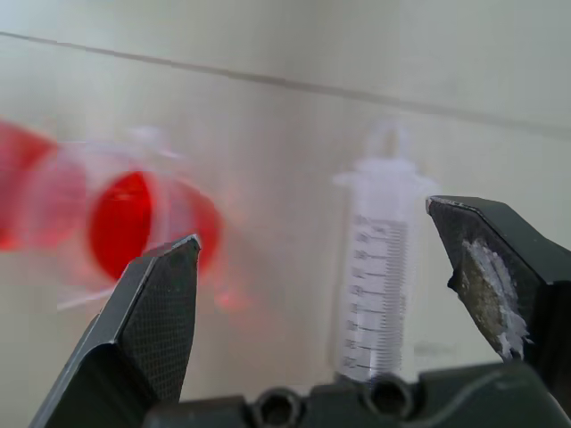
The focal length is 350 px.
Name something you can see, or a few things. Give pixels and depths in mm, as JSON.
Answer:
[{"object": "syringe", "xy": [379, 286], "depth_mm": 209}]

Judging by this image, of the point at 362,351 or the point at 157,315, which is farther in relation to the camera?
the point at 362,351

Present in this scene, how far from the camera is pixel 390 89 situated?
23.2 centimetres

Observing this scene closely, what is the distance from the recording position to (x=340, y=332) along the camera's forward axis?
211mm

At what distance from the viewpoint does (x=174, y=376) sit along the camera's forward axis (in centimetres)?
7.3

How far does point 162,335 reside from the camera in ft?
0.234

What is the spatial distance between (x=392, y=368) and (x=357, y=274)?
0.189 feet

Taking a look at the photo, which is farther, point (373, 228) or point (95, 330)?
point (373, 228)

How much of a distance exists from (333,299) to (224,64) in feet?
0.583

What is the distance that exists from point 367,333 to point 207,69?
0.207 m

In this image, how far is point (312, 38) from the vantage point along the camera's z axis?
244mm

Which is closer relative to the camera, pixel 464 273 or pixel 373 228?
pixel 464 273

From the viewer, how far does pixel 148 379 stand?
0.209 feet

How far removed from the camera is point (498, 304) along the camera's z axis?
2.69 inches

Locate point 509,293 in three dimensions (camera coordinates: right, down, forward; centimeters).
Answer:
(4.2, 1.5, 6.5)

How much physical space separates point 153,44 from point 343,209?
0.613 feet

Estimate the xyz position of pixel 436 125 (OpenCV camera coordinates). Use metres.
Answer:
(0.100, -0.057, 0.224)

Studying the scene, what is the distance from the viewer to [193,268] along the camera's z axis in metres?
0.097
